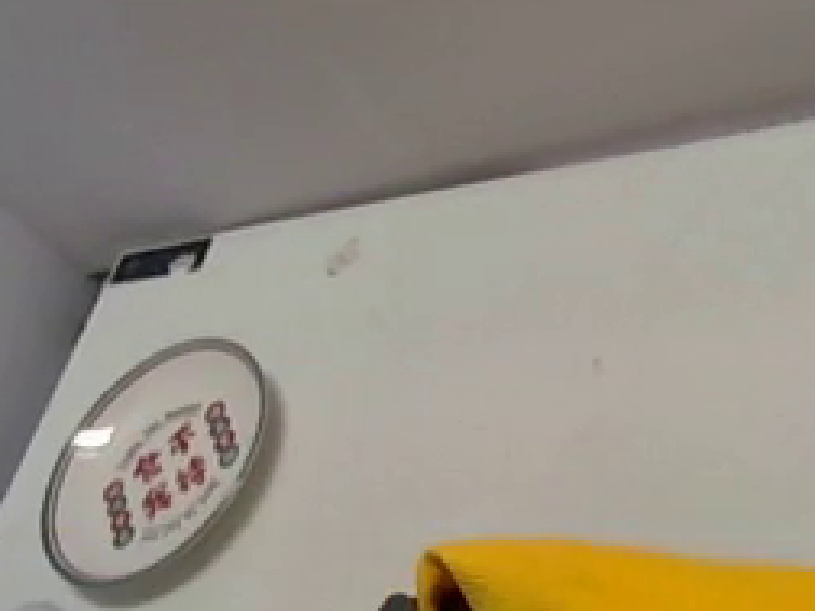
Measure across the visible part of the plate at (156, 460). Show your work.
True size ≈ 20.1 cm
Edge pixels: (67, 573), (247, 352)
Size in pixels = √((247 − 67)² + (573 − 352)²) = 285 px
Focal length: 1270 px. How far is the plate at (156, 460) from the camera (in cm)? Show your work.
Distance = focal length × true size ÷ size in pixels = 1270 × 20.1 ÷ 285 = 89.6 cm
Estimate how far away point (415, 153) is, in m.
0.897
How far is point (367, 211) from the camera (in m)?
0.939
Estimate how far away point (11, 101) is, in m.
0.953
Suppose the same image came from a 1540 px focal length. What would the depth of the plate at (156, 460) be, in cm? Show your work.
Distance = focal length × true size ÷ size in pixels = 1540 × 20.1 ÷ 285 = 108.6 cm
